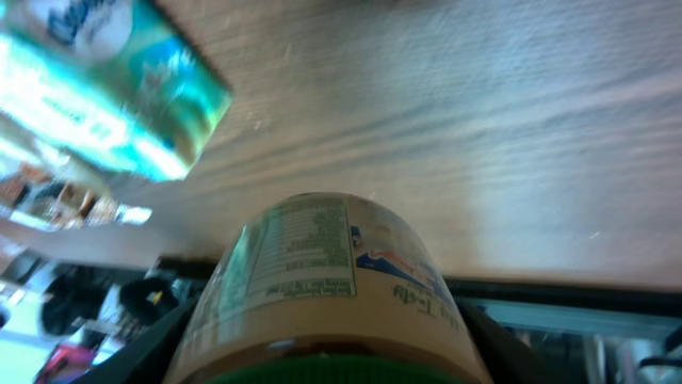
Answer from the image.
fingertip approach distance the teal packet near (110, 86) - 0.055 meters.
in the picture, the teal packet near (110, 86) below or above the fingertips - Above.
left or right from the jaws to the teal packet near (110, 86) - Left.
